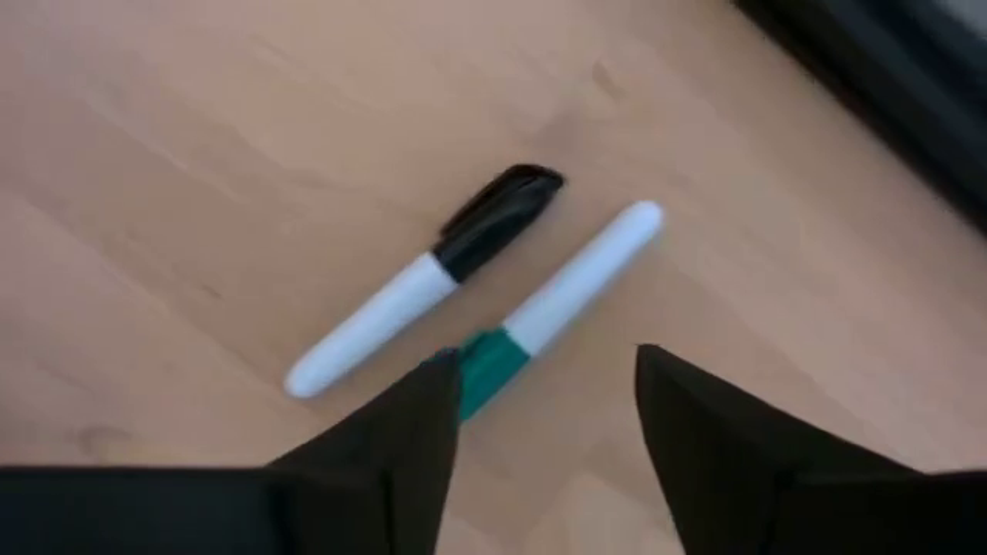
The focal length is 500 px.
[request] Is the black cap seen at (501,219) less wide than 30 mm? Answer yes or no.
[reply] Yes.
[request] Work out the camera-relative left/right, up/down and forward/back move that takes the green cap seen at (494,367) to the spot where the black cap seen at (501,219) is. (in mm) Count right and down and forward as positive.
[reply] [+2, -39, -3]
